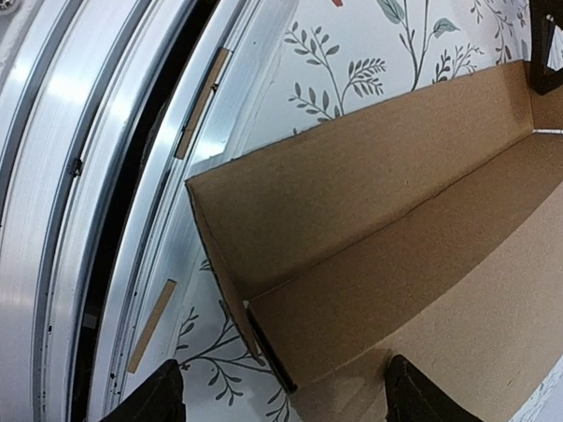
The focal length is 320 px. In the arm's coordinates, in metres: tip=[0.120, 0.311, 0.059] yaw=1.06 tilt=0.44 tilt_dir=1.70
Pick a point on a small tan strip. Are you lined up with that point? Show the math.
Small tan strip: at (170, 286)
Spot straight below the gripper: (284, 376)
Gap right in the image ~ -0.032 m
Gap up in the image ~ 0.010 m
Image right, in the arm's axes = (cos(yaw), sin(yaw)) = (cos(1.06), sin(1.06)) = (0.489, 0.872)
Image up, in the arm's axes = (-sin(yaw), cos(yaw)) = (-0.872, 0.489)
Move = gap right * image right + gap up * image up = -0.032 * (0.489, 0.872) + 0.010 * (-0.872, 0.489) = (-0.024, -0.023) m
New position = tip + move = (0.120, 0.311) + (-0.024, -0.023) = (0.096, 0.288) m
Distance to move = sqrt((-0.024)**2 + (-0.023)**2) = 0.033 m
Lined up (within 0.02 m)? 0.033 >= 0.02, so no
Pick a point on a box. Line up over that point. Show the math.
Box: at (408, 227)
Spot straight below the gripper: (284, 376)
Gap right in the image ~ 0.077 m
Gap up in the image ~ 0.034 m
Image right, in the arm's axes = (cos(yaw), sin(yaw)) = (cos(1.06), sin(1.06)) = (0.489, 0.872)
Image up, in the arm's axes = (-sin(yaw), cos(yaw)) = (-0.872, 0.489)
Move = gap right * image right + gap up * image up = 0.077 * (0.489, 0.872) + 0.034 * (-0.872, 0.489) = (0.008, 0.084) m
New position = tip + move = (0.120, 0.311) + (0.008, 0.084) = (0.128, 0.395) m
Distance to move = sqrt(0.008**2 + 0.084**2) = 0.084 m
Lined up to begin with (within 0.02 m)? 0.084 >= 0.02, so no
